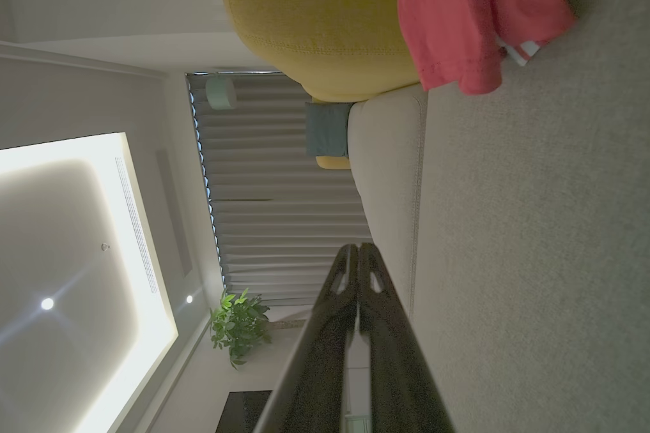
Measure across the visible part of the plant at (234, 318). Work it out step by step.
Physical size ≈ 61.7 cm
Edges: (221, 303), (256, 345)
Size in pixels = √((256 - 221)² + (345 - 303)²) = 55 px
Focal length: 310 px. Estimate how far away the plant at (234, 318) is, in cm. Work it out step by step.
Distance from the camera = focal length · physical size / size in pixels = 310 · 61.7 / 55 = 347.8 cm
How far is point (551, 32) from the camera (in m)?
0.14
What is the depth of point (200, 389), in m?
3.04
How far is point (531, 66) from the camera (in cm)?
17.2
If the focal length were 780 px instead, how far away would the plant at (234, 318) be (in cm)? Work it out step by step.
Distance from the camera = focal length · physical size / size in pixels = 780 · 61.7 / 55 = 875.0 cm
